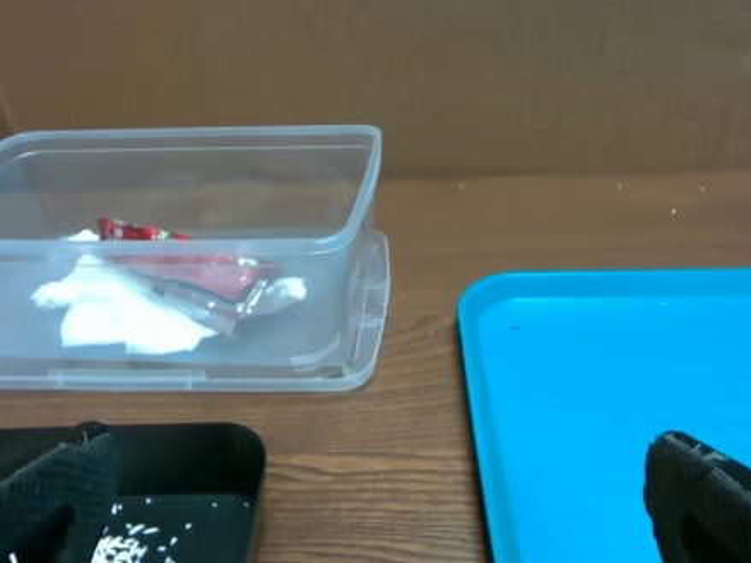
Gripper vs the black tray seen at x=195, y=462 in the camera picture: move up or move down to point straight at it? down
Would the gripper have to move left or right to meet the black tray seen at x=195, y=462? left
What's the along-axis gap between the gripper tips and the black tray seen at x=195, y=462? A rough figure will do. approx. 5 inches
